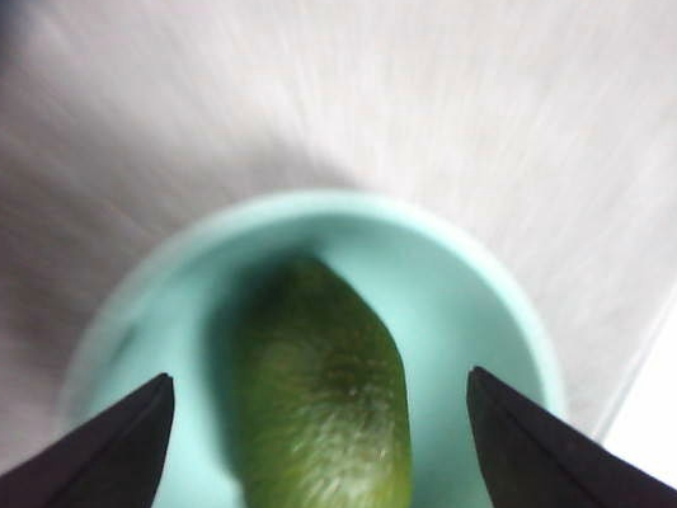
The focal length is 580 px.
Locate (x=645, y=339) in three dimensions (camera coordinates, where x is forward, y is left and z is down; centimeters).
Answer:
(21.5, -11.2, 3.1)

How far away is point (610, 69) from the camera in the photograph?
0.21 metres

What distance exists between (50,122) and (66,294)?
0.05m

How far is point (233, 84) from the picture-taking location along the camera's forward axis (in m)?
0.18

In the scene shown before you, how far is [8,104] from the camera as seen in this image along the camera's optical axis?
169mm

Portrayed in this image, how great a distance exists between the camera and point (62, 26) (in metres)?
0.17

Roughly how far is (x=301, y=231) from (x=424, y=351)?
5.4cm

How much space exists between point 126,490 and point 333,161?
0.12m

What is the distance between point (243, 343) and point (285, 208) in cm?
3.7

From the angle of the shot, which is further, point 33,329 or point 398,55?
point 398,55

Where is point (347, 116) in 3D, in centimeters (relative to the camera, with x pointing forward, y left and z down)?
(19.1, -0.3, -4.6)

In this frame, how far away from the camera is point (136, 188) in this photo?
0.18 metres

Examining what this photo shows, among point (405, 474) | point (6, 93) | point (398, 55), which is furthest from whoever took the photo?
point (398, 55)

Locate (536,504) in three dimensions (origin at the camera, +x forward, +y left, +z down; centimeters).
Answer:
(9.2, -3.1, 3.9)

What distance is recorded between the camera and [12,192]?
0.17 metres

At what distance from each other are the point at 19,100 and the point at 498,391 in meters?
0.16

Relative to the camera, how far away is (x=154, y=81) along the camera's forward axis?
178 mm

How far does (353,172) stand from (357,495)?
0.330 feet

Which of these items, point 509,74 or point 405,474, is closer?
point 405,474

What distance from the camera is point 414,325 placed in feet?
0.58

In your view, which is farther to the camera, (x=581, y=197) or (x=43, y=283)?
(x=581, y=197)

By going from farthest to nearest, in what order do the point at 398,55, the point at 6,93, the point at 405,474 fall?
the point at 398,55
the point at 6,93
the point at 405,474

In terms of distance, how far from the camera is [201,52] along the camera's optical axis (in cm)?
18.0
